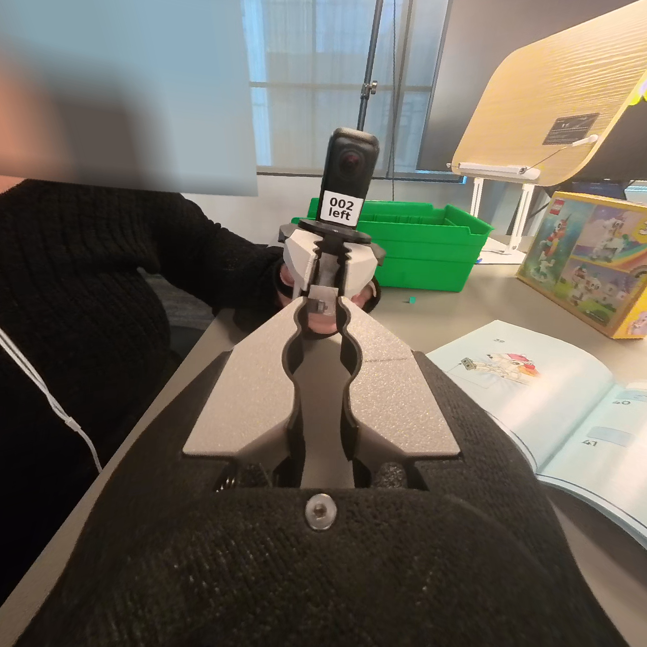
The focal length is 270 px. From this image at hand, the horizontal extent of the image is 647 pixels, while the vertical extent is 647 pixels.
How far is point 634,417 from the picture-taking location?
20.7 centimetres

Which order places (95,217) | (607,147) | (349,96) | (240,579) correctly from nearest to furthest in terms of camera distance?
(240,579), (95,217), (607,147), (349,96)

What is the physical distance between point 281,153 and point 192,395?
3098 mm

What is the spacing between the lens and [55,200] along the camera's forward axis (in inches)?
8.22

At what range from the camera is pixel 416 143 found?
2551 mm

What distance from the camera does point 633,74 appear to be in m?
0.370

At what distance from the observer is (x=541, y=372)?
0.802ft

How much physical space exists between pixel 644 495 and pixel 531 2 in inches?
68.51

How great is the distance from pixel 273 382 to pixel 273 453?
2.0 centimetres

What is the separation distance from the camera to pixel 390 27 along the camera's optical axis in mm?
2162

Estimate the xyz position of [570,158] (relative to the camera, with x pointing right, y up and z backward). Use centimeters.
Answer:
(38.7, 25.8, -42.5)

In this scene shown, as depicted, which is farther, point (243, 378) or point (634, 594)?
point (634, 594)

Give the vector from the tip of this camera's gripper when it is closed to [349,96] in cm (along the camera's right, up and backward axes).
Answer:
(23.5, 200.5, -225.7)

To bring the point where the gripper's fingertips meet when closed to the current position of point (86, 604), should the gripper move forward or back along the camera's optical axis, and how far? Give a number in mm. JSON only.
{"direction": "back", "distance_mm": 113}

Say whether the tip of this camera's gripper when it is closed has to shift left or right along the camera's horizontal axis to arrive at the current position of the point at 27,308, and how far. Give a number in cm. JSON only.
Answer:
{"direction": "left", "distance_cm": 19.1}

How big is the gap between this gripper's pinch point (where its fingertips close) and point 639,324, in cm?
40.9

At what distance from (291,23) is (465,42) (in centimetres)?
185.3

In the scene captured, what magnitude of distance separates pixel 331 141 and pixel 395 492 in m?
0.264

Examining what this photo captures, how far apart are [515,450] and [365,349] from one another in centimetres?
4.9

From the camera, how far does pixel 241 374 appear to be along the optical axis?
3.41 inches

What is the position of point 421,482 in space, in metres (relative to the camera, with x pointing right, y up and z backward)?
(0.021, -0.035, -0.060)

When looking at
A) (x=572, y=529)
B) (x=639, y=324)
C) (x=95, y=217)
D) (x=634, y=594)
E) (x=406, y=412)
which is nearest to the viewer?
(x=406, y=412)

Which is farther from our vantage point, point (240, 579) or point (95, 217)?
point (95, 217)

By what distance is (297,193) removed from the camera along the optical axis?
8.945 ft

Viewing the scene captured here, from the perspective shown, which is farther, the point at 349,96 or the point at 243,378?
the point at 349,96

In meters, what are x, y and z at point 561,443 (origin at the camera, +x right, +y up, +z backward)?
(0.179, -0.090, -0.204)

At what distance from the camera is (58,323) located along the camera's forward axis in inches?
7.41
